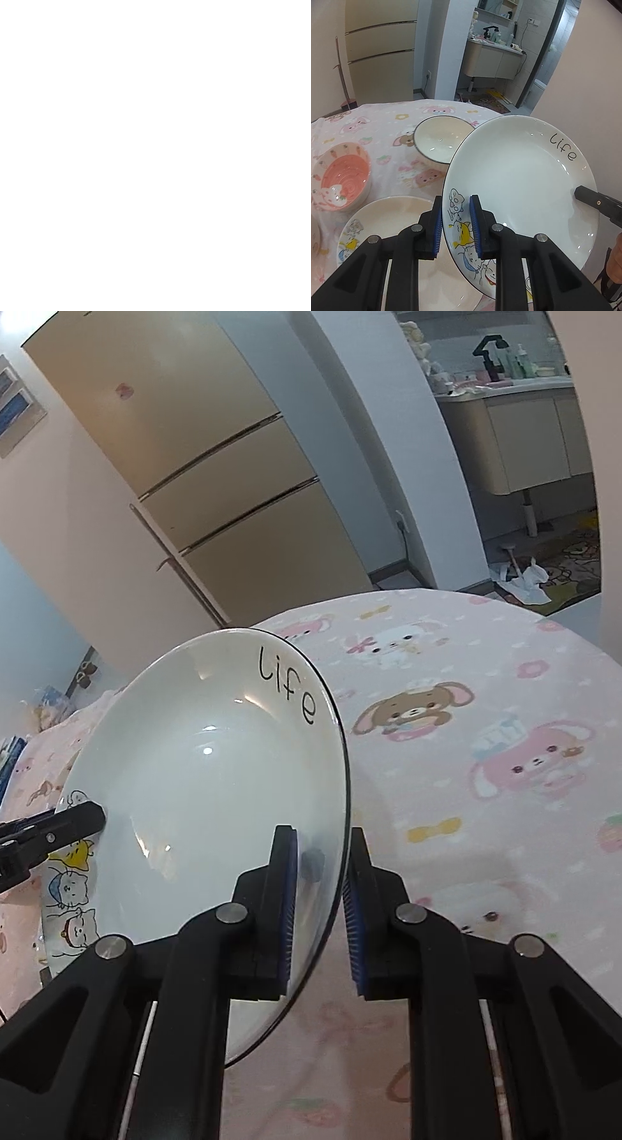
[request] what depth is the round table @ <380, 115> at
[a] 32.9 cm
[b] 48.2 cm
[reply] a
[request] Depth order question: does the beige fridge @ <380, 47> come after the white bowl @ <440, 138> going away from the camera?
[a] Yes
[b] No
[reply] a
[request] Estimate how far from the lens the washbasin alcove @ <495, 55> is.
[a] 221.9 cm
[b] 128.7 cm
[reply] b
[request] In this picture, how far from the camera is the point at <396, 234>?
[a] 28.3 cm
[b] 45.7 cm
[c] 10.8 cm
[d] 17.5 cm
[reply] d
[request] Looking at this photo, what's the depth of the point at <535, 167>?
[a] 16.8 cm
[b] 7.9 cm
[reply] a
[request] What's the camera's distance to the point at <556, 254>?
[a] 7.0 cm
[b] 5.0 cm
[reply] b
